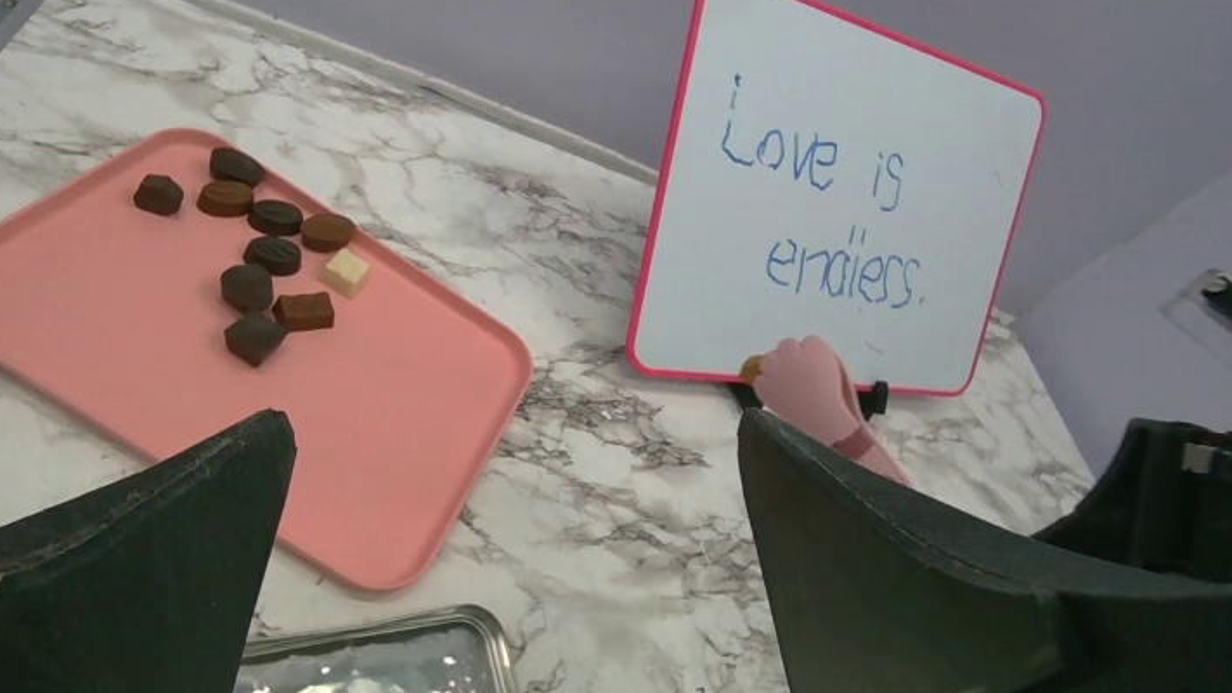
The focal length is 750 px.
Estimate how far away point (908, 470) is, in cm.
68.8
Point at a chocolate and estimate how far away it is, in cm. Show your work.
Pixel: (274, 252)
Opposite edges: (249, 244), (300, 266)
Size in the image = √((300 - 249)² + (266 - 244)²) = 56 px
True size ≈ 3.5 cm
Depth = focal length · true size / size in the image = 750 · 3.5 / 56 = 46.9 cm
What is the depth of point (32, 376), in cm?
38.0
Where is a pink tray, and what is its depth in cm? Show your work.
Pixel: (75, 291)
Opposite edges: (33, 204), (474, 480)
Size in the image = √((474 - 33)² + (480 - 204)²) = 520 px
True size ≈ 30.9 cm
Depth = focal length · true size / size in the image = 750 · 30.9 / 520 = 44.6 cm
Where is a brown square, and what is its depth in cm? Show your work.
Pixel: (305, 312)
Opposite edges: (274, 315), (333, 309)
Size in the image = √((333 - 274)² + (315 - 309)²) = 59 px
True size ≈ 3.5 cm
Depth = focal length · true size / size in the image = 750 · 3.5 / 59 = 44.5 cm
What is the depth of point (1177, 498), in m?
0.250
